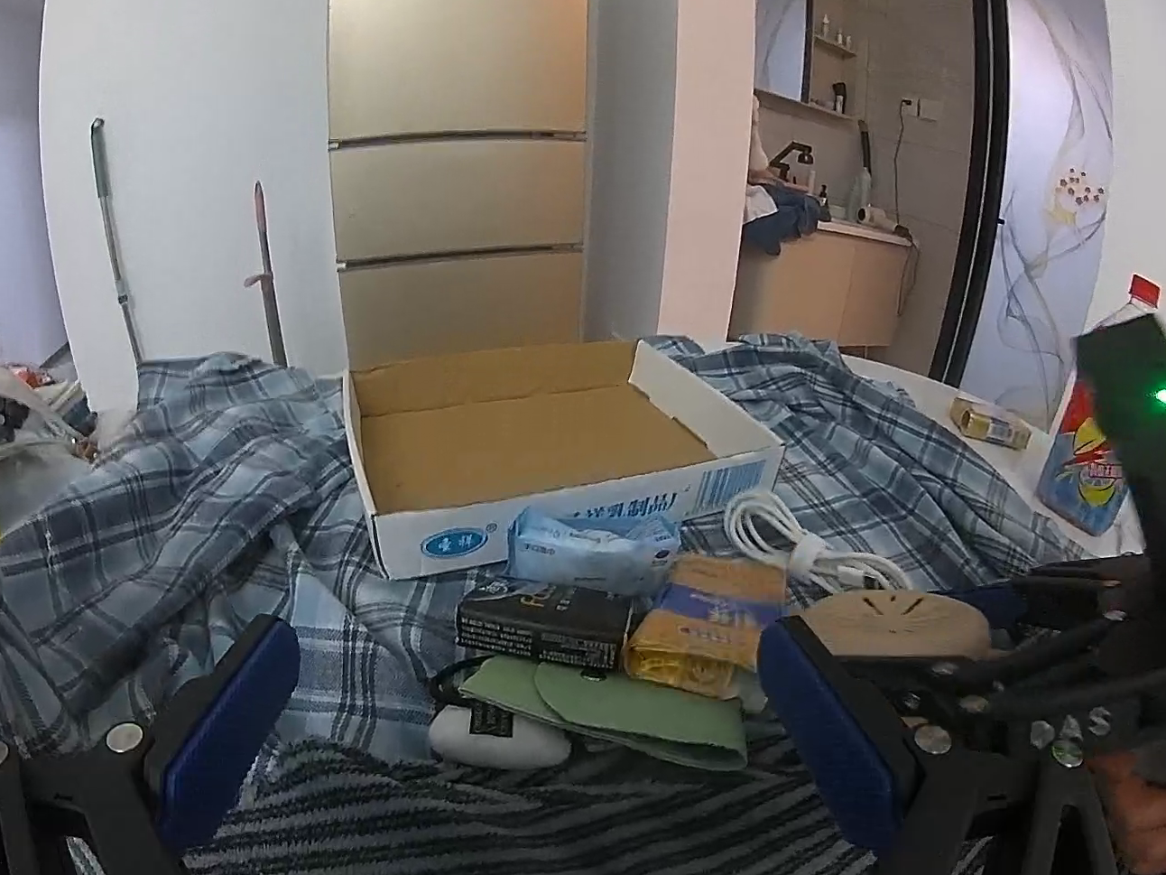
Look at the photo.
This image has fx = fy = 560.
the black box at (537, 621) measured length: 6.5 cm.
